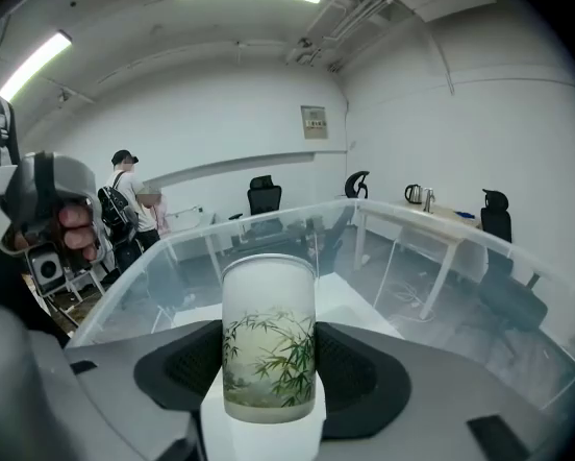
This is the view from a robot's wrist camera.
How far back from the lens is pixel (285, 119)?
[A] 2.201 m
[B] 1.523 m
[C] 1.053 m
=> [A]
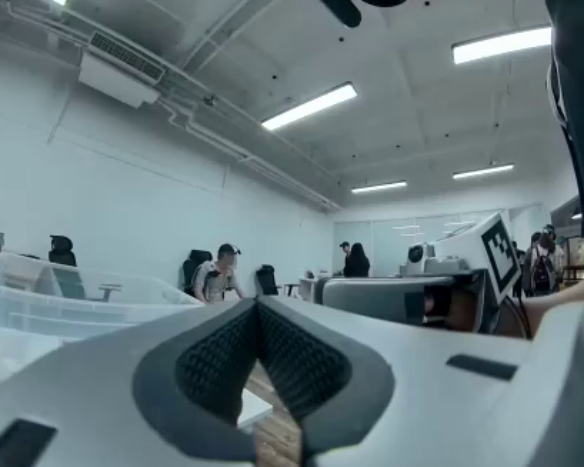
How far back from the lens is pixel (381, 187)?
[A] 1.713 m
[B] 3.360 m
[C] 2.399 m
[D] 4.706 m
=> [D]
